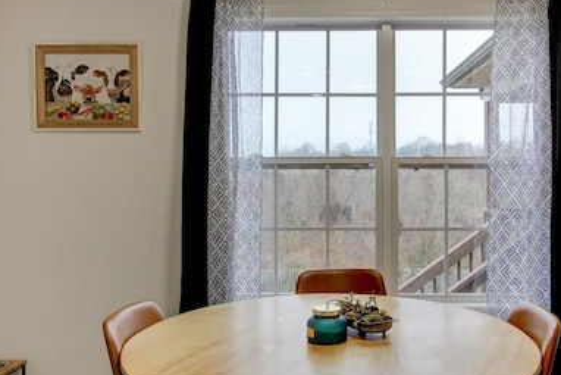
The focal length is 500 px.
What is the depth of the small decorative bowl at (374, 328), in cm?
165.0
